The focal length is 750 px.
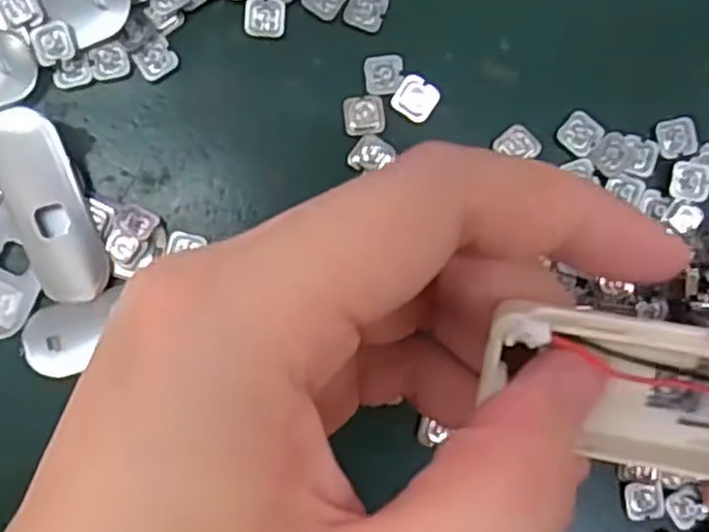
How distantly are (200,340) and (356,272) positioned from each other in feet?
0.072

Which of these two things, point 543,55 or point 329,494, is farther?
point 543,55

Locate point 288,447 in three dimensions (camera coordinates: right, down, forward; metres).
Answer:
(-0.009, 0.023, 0.097)

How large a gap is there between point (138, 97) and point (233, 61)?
0.027 metres

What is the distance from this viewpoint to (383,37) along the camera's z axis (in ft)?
0.653

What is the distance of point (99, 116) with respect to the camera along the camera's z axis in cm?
19.7

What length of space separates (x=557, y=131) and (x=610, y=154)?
0.015 m

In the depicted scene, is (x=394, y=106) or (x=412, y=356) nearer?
(x=412, y=356)

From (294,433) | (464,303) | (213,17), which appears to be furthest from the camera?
(213,17)

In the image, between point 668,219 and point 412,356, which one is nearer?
point 412,356

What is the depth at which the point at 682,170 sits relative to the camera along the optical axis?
0.660ft

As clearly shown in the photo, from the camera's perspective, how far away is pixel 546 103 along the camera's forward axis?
202mm

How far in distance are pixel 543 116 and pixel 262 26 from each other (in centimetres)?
7.8

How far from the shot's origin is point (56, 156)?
18.6 cm

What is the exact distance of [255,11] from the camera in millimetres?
196

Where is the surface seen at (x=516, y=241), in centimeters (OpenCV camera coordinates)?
(2.4, -0.4, 11.0)

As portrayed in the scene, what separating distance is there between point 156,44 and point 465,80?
82 mm

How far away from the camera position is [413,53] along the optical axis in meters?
0.200

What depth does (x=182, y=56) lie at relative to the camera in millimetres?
196

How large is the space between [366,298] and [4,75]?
13.8 cm

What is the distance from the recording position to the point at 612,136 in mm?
201

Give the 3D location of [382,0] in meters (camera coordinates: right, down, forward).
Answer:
(0.007, -0.070, 0.199)

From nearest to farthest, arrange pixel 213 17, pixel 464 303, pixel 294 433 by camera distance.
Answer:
pixel 294 433 < pixel 464 303 < pixel 213 17
